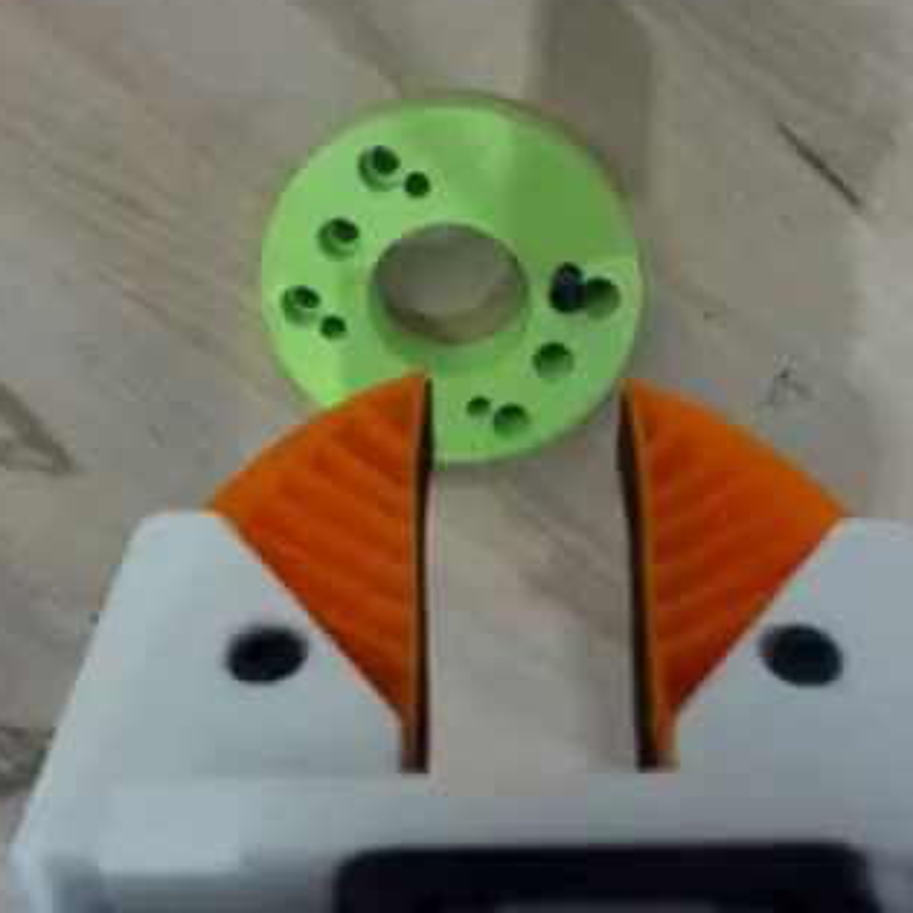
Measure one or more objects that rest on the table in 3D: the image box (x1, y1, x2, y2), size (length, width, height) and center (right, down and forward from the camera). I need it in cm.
- green ring with holes: [259, 96, 643, 462], [8.5, 8.1, 2.1], [0.1, -4.3, 24.8] cm

